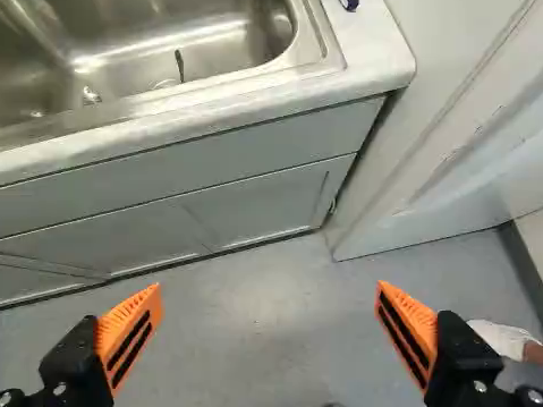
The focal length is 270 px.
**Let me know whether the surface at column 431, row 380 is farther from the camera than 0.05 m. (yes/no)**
Yes

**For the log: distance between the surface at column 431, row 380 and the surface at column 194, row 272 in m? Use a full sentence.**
Measured point to point, the surface at column 431, row 380 and the surface at column 194, row 272 are 1.146 m apart.

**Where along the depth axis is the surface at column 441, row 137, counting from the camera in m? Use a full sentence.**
Measured from the camera, the surface at column 441, row 137 is 0.377 m away.

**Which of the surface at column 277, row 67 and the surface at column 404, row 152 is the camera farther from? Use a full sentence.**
Ranking the surface at column 277, row 67 and the surface at column 404, row 152 by depth, the farther comes out as the surface at column 404, row 152.

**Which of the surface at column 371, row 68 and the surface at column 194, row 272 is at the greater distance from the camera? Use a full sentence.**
Ranking the surface at column 371, row 68 and the surface at column 194, row 272 by depth, the farther comes out as the surface at column 194, row 272.

